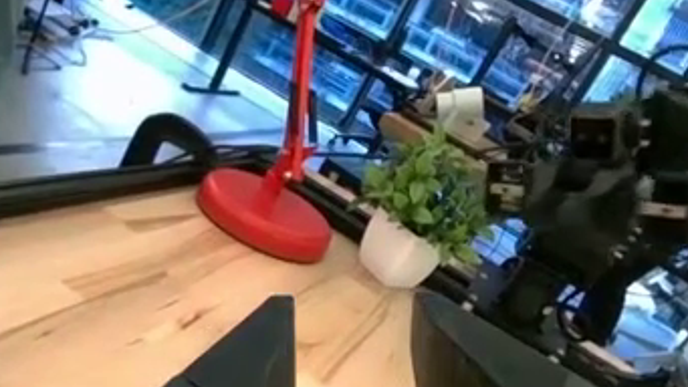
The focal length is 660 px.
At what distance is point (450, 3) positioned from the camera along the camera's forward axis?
4.561 m

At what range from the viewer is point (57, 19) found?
4.361 m

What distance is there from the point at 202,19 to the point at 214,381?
16.698ft

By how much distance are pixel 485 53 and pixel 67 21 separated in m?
2.918

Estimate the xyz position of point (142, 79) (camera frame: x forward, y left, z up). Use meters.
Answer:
(4.459, 1.402, 0.786)

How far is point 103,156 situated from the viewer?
297.2 cm

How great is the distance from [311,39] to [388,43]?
13.235 ft

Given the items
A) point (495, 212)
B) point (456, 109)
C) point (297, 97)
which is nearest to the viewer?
point (495, 212)

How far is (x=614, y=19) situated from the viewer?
4.452 metres

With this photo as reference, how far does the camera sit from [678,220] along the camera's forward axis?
0.556m

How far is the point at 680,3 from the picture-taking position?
14.372 ft

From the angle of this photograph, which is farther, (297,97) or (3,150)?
(3,150)

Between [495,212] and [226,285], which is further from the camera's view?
[495,212]

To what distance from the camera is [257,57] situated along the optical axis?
490.7 centimetres

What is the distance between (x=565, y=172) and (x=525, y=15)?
420.1cm

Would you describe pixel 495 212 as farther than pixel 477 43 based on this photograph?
No

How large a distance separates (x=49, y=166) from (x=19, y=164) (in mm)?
134

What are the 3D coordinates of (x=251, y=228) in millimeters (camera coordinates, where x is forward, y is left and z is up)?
(620, 90, -34)

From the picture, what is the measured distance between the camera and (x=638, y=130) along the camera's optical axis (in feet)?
1.979

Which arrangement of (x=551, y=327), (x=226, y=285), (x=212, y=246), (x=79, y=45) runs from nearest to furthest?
(x=226, y=285) → (x=212, y=246) → (x=551, y=327) → (x=79, y=45)

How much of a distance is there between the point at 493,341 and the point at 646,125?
23.62 inches

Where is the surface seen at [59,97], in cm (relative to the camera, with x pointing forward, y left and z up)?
(334.6, 149.7, 50.2)

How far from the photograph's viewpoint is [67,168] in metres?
2.647
